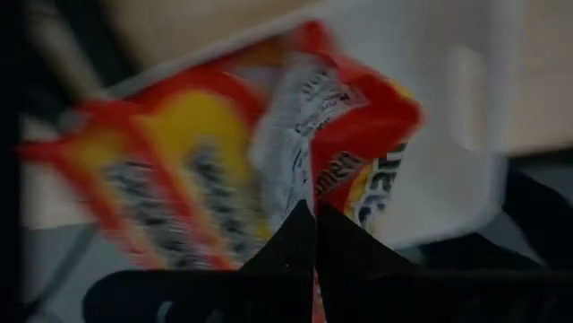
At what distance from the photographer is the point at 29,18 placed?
0.569ft

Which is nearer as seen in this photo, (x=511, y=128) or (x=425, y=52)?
(x=425, y=52)

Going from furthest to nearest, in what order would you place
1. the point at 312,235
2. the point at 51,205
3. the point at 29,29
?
the point at 51,205, the point at 29,29, the point at 312,235

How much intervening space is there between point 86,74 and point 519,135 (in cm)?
33.9

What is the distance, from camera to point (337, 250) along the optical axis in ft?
0.228

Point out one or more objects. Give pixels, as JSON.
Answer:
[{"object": "red-and-yellow crinkly plastic ramen packet", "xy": [224, 147]}]

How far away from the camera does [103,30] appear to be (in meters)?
0.178

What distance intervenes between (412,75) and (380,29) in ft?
0.143

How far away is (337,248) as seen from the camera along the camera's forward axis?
0.227 ft

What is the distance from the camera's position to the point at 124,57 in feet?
0.621

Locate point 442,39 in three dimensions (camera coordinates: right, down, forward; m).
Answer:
(0.104, -0.084, 0.194)

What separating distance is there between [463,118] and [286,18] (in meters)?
0.162

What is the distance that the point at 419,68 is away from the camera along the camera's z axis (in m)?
0.206

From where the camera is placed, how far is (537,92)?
0.719 ft

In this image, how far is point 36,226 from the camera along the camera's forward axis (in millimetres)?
295

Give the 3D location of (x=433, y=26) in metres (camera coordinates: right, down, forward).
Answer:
(0.095, -0.091, 0.189)

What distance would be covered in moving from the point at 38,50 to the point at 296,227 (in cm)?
21.4

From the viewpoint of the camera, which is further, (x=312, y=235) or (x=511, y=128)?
(x=511, y=128)
